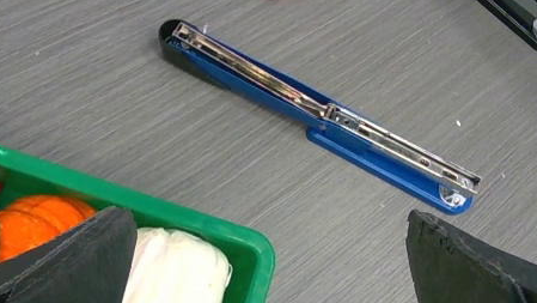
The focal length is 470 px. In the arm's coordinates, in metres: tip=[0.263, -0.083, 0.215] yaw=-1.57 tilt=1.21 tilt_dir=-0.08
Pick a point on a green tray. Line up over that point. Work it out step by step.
Green tray: pixel (24, 174)
Going straight down, the gripper lands at: (219, 266)
Offset right in the picture ≈ -0.114 m
Offset up in the picture ≈ 0.049 m
Picture right, in the arm's axes = (cos(yaw), sin(yaw)) = (cos(-1.57), sin(-1.57)) = (0.001, -1.000)
Picture up, in the arm's axes = (-sin(yaw), cos(yaw)) = (1.000, 0.001)
Move = offset right × picture right + offset up × picture up = -0.114 × (0.001, -1.000) + 0.049 × (1.000, 0.001) = (0.049, 0.114) m
New position = tip + move = (0.263, -0.083) + (0.049, 0.114) = (0.312, 0.031) m
Length of the move = √(0.049² + 0.114²) = 0.124 m
Lined up before moving (within 0.02 m)? 0.124 ≥ 0.02, so no
